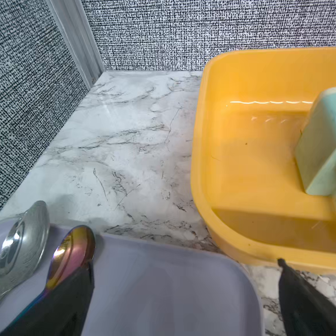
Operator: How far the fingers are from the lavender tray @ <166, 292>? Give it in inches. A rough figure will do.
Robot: Something like 3 in.
